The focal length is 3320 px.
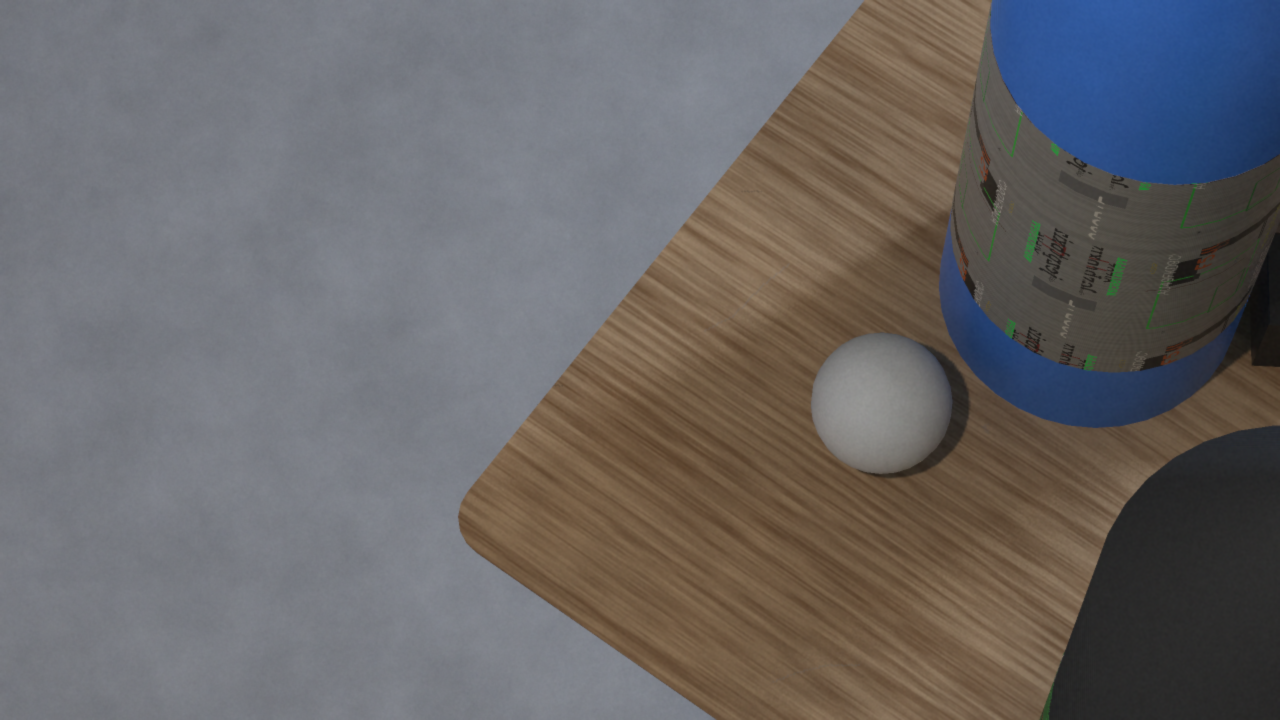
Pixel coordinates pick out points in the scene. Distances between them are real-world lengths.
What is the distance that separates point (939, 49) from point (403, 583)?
0.917 m

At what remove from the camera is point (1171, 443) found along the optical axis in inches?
37.58

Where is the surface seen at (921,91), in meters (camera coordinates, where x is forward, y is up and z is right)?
(1.001, 0.081, 0.085)

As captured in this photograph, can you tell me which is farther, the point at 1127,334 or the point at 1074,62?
the point at 1127,334

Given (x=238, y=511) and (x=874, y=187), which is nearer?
(x=874, y=187)

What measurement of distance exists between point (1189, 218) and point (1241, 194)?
14mm

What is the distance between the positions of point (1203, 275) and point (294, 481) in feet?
3.558

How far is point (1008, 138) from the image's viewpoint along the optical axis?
33.10 inches

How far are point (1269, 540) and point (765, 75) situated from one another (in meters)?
1.377

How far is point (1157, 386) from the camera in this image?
36.80 inches

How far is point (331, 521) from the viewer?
1883 mm

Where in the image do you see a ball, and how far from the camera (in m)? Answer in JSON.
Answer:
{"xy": [881, 403], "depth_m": 0.918}

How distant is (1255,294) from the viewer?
3.160 feet

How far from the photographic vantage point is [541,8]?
2018 mm

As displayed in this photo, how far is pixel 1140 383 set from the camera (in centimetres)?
92.9

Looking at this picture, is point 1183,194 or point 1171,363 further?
point 1171,363

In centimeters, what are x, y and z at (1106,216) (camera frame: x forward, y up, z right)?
(83.6, 3.6, 11.7)

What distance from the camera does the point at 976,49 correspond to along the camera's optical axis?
1007mm
